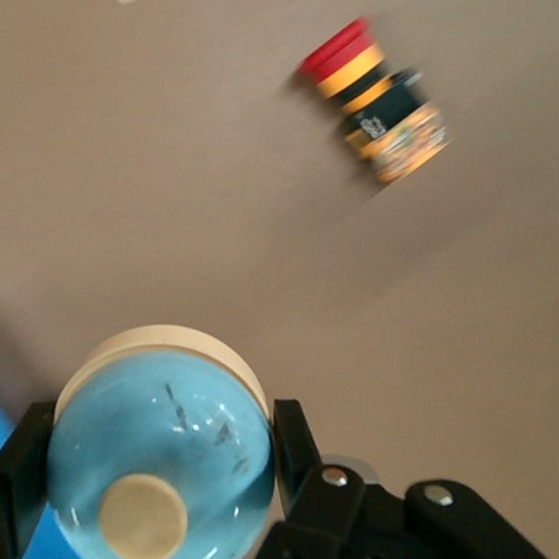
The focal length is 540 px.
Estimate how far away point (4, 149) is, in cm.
29.1
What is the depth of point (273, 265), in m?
0.296
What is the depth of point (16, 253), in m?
0.294
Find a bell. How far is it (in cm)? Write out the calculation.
Position in the image: (158, 441)
Edges: (50, 441), (272, 441)
Size in pixels = 272 − 50 = 222 px
Real size ≈ 5.5 cm
Depth = focal length × real size ÷ size in pixels = 540 × 5.5 ÷ 222 = 13.4 cm
